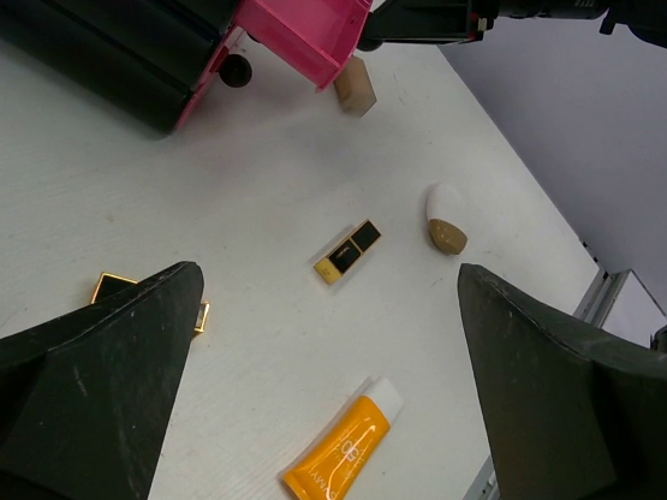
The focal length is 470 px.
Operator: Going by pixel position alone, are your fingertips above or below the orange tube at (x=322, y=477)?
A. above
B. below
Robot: A
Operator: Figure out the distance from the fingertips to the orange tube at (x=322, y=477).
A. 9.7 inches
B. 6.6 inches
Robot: A
